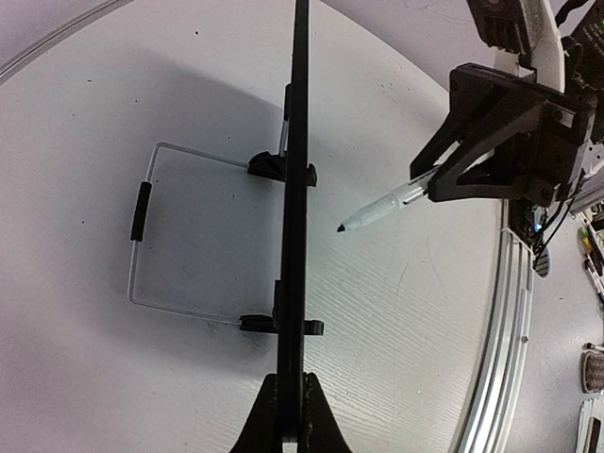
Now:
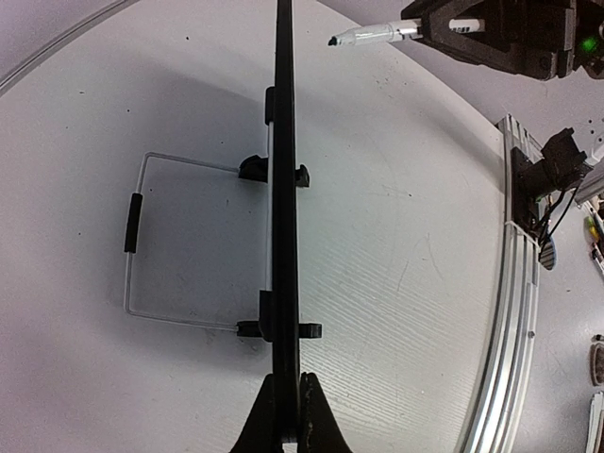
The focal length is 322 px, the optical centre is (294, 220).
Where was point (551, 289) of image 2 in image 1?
[545, 296]
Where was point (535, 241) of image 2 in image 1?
[530, 248]
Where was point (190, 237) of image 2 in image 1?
[195, 230]
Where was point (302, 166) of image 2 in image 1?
[311, 165]
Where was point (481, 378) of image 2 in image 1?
[476, 381]
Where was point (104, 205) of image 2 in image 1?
[109, 194]
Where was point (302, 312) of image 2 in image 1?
[304, 309]
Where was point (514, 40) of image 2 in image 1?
moved
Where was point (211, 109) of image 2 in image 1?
[219, 104]
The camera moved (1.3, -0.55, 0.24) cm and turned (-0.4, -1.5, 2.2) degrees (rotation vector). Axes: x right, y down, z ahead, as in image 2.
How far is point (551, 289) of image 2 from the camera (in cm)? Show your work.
Match in image 1: (545, 296)
Lens distortion: too large to triangulate
Estimated depth ≈ 42.6 cm
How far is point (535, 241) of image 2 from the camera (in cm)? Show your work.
Match in image 1: (530, 248)
Lens distortion: too large to triangulate
Estimated depth ≈ 44.7 cm
